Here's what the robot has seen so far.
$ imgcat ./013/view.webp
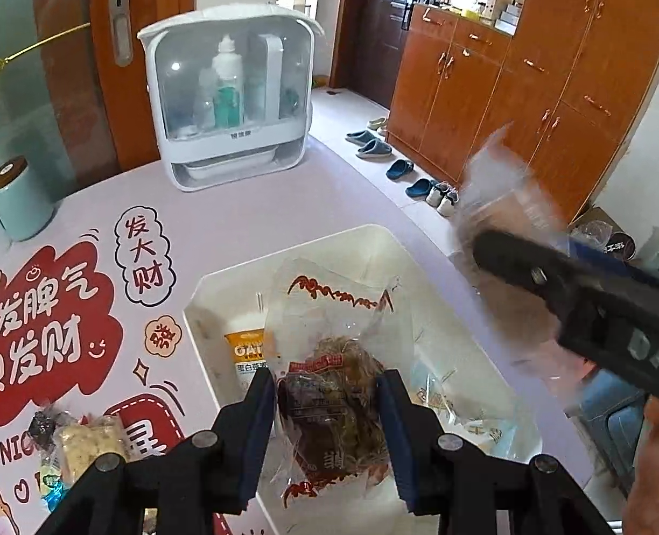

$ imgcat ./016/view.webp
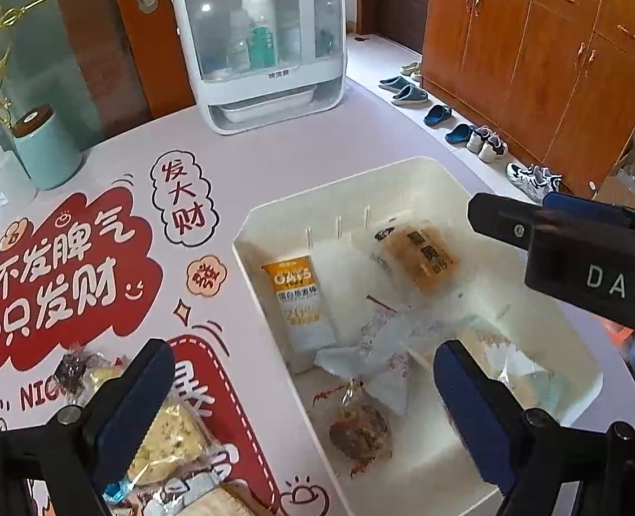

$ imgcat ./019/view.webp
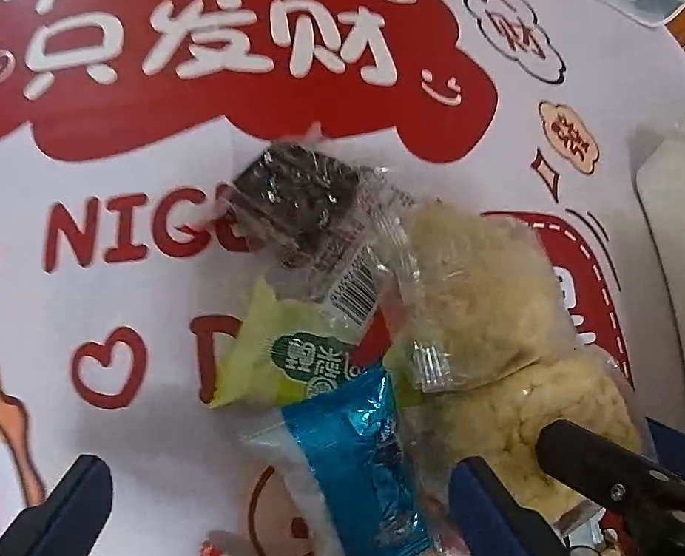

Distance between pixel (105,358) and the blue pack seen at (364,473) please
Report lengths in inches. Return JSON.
{"estimate_in": 3.9}
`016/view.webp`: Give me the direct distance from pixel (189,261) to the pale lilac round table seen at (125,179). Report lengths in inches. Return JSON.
{"estimate_in": 8.9}
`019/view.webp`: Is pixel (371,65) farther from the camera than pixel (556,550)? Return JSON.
{"estimate": true}
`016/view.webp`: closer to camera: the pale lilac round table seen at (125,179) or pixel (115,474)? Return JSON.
{"estimate": "pixel (115,474)"}
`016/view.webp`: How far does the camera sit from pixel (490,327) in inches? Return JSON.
{"estimate_in": 13.3}
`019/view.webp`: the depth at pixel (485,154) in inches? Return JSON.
{"estimate_in": 8.9}
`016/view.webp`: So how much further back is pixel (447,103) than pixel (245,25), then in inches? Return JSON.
{"estimate_in": 58.6}
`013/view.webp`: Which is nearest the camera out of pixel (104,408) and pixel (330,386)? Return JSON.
{"estimate": "pixel (330,386)"}
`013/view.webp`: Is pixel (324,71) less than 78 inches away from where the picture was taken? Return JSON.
{"estimate": false}
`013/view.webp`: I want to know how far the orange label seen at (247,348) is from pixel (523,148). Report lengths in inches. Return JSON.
{"estimate_in": 64.5}
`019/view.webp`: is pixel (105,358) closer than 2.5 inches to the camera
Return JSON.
{"estimate": false}
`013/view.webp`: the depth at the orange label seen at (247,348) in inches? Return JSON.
{"estimate_in": 13.2}
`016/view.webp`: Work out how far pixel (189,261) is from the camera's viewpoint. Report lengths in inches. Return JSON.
{"estimate_in": 15.7}
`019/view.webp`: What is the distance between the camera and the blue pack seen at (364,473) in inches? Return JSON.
{"estimate_in": 4.9}
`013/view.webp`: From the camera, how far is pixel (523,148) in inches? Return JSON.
{"estimate_in": 54.2}
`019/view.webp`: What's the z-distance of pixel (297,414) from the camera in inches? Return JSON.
{"estimate_in": 5.0}
